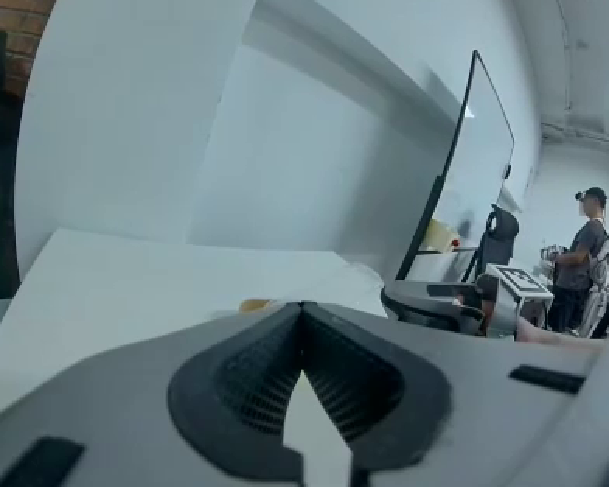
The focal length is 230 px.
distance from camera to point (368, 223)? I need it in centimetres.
The camera is 115.4 cm from point (368, 223).
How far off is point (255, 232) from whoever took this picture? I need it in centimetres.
I'd say 83.6 cm.
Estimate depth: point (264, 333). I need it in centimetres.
Approximately 8.4 cm.
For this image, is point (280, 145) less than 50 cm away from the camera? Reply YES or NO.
NO
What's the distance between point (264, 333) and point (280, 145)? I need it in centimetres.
About 73.5 cm, straight-line.
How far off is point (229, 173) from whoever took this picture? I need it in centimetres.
It's 68.0 cm away.
